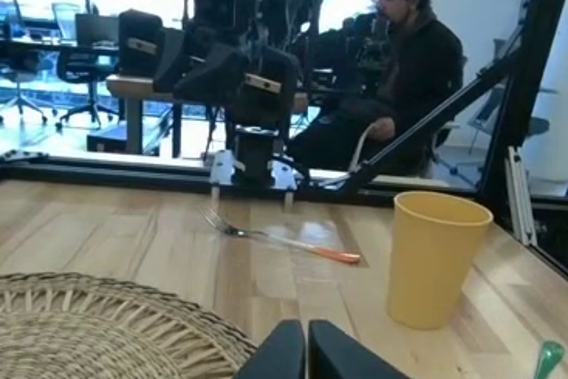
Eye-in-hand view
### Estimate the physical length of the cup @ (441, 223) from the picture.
0.119 m.

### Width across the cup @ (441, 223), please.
0.066 m.

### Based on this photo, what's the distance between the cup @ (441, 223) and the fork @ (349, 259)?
0.188 m.

